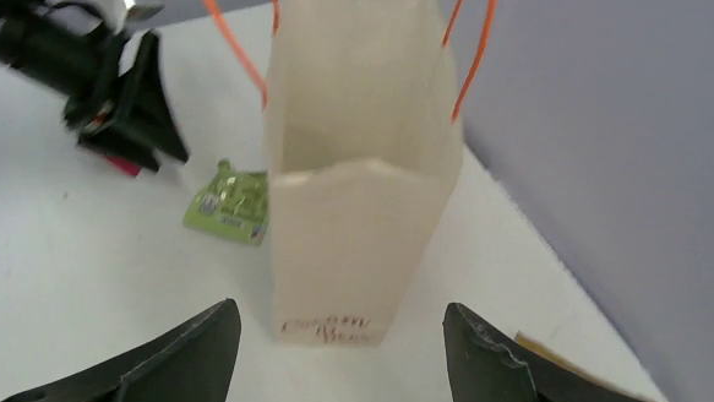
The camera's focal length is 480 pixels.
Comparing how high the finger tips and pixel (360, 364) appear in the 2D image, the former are higher.
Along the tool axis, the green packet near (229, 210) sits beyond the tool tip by 31.6 cm.
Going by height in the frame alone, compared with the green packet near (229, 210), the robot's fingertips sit lower.
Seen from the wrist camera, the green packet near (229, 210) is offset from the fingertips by 15.0 cm to the left.
